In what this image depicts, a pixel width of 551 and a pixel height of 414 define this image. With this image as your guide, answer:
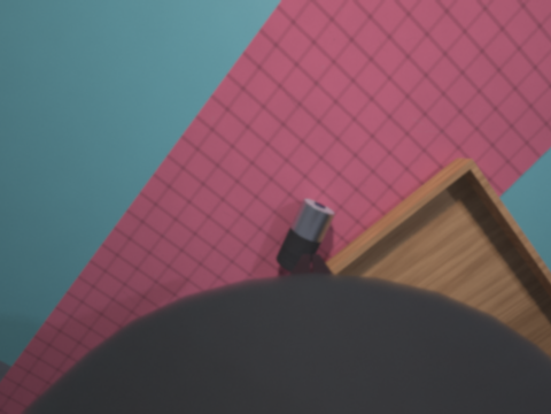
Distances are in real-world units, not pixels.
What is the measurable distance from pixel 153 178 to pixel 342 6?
0.18 meters

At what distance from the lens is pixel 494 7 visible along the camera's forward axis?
0.15 m

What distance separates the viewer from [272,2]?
173 mm

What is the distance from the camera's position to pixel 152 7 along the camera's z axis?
184 mm

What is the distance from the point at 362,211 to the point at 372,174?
29mm

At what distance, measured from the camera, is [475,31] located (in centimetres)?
15.8

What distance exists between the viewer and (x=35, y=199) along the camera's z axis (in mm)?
225

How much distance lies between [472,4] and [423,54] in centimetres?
4.3

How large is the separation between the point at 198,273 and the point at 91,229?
0.09 meters

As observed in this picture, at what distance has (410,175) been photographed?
18.4cm

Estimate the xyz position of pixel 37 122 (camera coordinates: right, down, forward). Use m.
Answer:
(-0.166, -0.060, 0.211)

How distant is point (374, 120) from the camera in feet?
0.59

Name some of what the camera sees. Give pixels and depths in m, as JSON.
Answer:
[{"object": "battery", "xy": [304, 234], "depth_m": 0.178}]

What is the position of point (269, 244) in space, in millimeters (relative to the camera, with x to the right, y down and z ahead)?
(-3, 30, 210)

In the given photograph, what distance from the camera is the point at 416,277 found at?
19.8 centimetres
